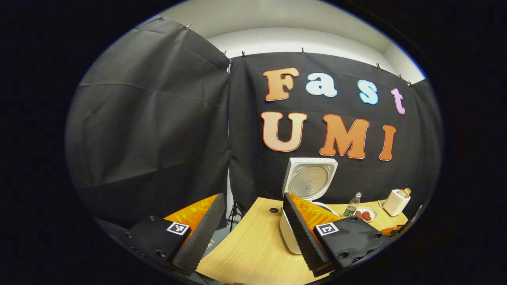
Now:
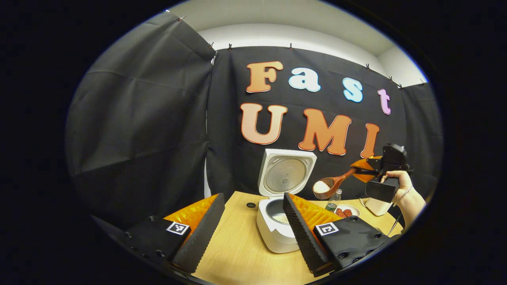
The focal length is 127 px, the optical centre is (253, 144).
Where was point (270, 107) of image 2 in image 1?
[290, 115]
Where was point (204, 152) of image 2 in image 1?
[227, 161]
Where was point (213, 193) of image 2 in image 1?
[236, 199]
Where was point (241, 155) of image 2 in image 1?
[264, 162]
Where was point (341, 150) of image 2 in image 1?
[360, 154]
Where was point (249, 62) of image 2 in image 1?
[265, 69]
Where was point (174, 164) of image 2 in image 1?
[199, 173]
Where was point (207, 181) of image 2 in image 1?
[230, 188]
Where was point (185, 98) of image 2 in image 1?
[206, 109]
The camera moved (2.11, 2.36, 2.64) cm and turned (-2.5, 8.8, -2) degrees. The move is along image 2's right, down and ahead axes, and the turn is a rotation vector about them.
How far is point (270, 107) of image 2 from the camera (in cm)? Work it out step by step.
In image 1: (290, 115)
Lens distortion: too large to triangulate
Depth by eye ≈ 81.0 cm
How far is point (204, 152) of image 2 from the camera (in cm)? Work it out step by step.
In image 1: (227, 161)
Lens distortion: small
With the camera's turn undone = (227, 161) rotated by (2.5, -8.8, 2) degrees = (206, 155)
Disparity in y = 155 - 152 = 3 px, too small to triangulate
Depth by eye ≈ 93.1 cm
